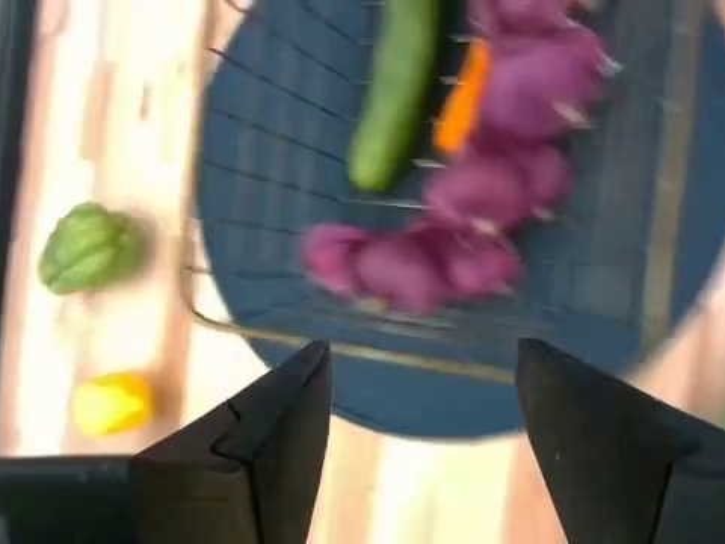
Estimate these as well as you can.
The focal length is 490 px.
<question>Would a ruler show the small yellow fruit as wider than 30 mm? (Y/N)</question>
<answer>Y</answer>
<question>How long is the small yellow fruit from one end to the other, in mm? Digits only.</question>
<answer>62</answer>
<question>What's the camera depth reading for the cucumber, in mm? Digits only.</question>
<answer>302</answer>
